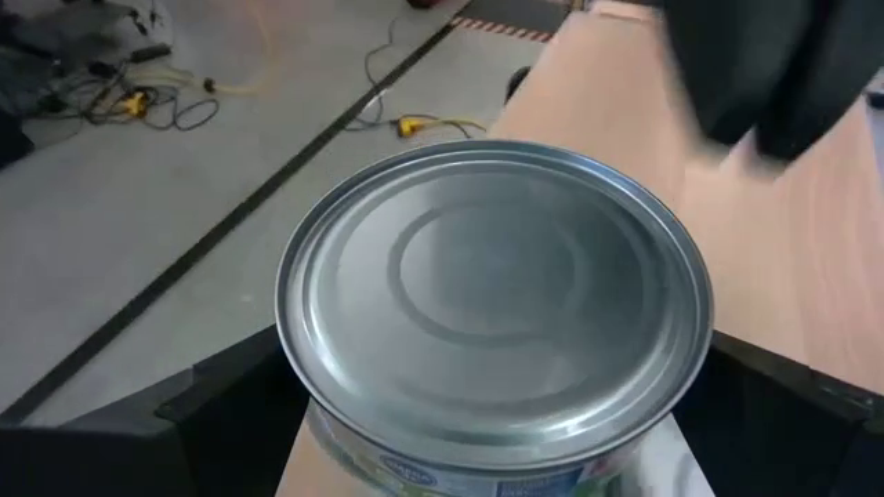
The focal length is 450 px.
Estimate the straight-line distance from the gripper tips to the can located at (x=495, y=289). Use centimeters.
2 centimetres
